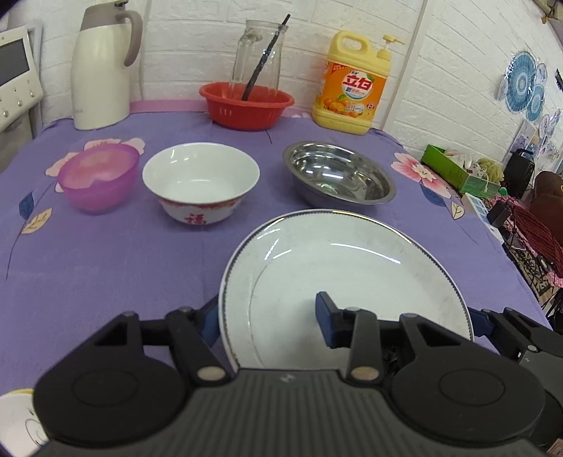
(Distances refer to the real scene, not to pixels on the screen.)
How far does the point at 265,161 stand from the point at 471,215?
1.243 feet

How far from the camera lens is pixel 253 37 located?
350 mm

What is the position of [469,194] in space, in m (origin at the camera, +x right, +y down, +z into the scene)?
(0.534, -0.115, 0.644)

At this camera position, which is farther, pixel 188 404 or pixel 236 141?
pixel 236 141

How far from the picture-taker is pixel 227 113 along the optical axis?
42.0 cm

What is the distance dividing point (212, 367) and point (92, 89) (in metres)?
0.526

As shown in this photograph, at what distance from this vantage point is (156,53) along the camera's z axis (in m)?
0.423

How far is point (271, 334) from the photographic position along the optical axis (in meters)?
0.147

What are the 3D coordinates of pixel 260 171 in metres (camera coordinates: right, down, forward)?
(-0.041, -0.086, 0.355)

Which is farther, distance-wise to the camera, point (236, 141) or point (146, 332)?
point (236, 141)

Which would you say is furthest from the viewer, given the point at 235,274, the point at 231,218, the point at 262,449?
the point at 231,218

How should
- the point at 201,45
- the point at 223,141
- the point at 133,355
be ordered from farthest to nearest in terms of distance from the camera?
1. the point at 201,45
2. the point at 223,141
3. the point at 133,355

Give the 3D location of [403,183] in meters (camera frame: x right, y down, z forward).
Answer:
(0.200, -0.088, 0.428)

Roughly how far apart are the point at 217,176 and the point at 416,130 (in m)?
0.741

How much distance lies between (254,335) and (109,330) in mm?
85

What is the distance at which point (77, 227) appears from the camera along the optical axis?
0.682 feet

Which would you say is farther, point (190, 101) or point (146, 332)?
point (190, 101)

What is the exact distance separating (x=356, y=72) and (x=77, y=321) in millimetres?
616

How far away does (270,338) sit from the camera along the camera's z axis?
145 mm

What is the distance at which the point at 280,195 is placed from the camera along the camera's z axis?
0.323 m

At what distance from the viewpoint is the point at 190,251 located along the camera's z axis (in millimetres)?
227

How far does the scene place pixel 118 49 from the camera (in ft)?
1.012

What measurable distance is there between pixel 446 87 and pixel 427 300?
820mm
